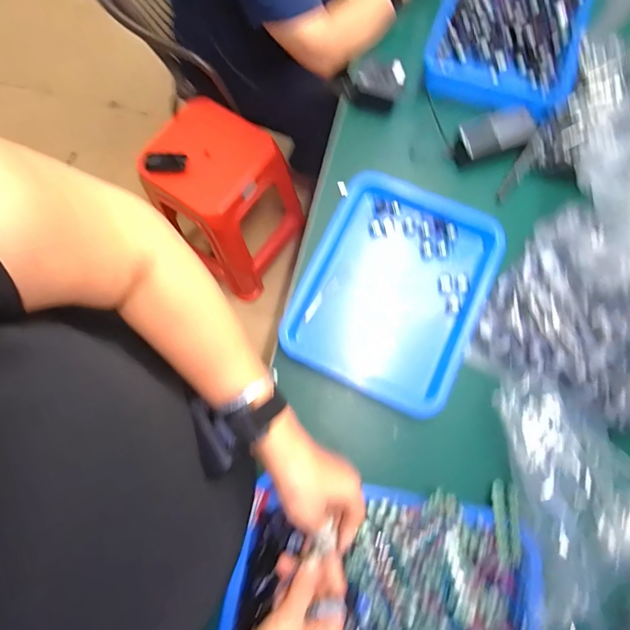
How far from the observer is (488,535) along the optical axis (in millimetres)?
501

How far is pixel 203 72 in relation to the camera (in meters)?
1.06

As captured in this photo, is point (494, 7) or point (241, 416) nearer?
point (241, 416)

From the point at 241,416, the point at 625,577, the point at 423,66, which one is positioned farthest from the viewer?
the point at 423,66

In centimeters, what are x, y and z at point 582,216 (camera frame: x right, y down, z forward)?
(37.6, -13.9, 54.1)

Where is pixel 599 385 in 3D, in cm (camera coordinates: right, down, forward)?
(36.6, 9.1, 49.5)

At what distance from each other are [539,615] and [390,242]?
53.5 centimetres

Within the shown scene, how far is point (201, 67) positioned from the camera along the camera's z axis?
1.05 m

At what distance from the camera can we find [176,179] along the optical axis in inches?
38.99

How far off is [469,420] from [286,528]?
305 millimetres

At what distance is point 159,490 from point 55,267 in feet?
0.65

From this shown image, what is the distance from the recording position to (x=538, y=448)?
0.47 meters

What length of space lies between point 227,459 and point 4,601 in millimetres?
163

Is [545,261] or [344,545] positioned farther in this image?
[545,261]

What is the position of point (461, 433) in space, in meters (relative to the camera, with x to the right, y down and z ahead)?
(0.216, 0.175, 0.566)

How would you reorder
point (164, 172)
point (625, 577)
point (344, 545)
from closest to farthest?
1. point (344, 545)
2. point (625, 577)
3. point (164, 172)

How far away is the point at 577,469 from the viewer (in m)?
0.46

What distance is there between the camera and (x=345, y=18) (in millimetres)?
722

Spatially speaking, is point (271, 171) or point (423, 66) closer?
point (423, 66)

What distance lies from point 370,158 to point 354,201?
0.23 meters

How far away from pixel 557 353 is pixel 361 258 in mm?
317

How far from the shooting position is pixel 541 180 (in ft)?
2.07

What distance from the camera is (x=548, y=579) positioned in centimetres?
48.1
